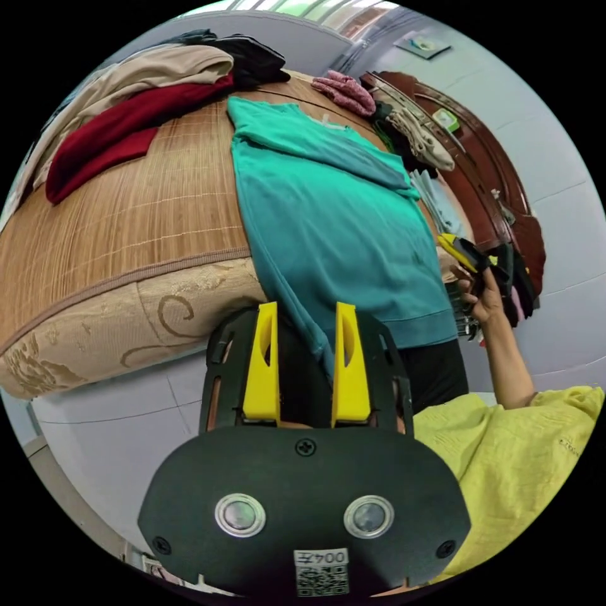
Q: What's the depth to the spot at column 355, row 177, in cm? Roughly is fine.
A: 38 centimeters
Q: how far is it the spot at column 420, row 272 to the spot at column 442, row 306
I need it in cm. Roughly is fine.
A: 10 centimeters
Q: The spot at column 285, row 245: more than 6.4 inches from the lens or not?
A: Yes
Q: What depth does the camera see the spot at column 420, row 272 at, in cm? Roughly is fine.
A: 38 centimeters
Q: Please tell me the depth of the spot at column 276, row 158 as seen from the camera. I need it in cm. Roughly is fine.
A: 28 centimeters
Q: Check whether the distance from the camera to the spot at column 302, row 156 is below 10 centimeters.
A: No
